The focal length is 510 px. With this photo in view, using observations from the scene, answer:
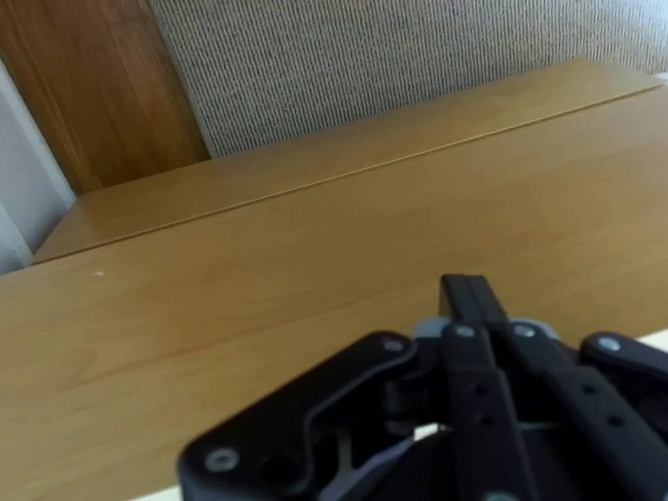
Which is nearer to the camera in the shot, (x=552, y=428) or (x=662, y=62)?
(x=552, y=428)

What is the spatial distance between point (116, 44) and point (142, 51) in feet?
0.114

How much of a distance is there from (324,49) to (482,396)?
29.67 inches

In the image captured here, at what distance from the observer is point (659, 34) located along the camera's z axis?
0.837 meters

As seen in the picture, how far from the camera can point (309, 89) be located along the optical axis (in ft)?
2.607

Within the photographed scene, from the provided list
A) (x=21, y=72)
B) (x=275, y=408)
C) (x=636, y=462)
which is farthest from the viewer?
(x=21, y=72)

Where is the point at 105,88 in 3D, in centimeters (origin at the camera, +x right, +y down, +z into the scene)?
(-33.2, -23.6, 76.8)

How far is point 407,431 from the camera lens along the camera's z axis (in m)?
0.123

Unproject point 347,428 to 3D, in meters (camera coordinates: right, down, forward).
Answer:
(0.003, 0.037, 0.106)

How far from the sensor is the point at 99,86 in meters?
0.765

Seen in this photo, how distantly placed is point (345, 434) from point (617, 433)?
52 millimetres

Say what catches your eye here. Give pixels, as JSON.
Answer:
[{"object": "top drawer", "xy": [229, 307]}]

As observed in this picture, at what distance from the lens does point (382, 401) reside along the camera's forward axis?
119mm

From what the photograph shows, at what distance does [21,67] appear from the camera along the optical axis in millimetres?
742

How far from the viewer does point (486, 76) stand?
0.827 metres

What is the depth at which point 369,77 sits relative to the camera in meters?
0.800

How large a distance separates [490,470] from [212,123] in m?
0.789

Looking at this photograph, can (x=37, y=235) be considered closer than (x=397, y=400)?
No
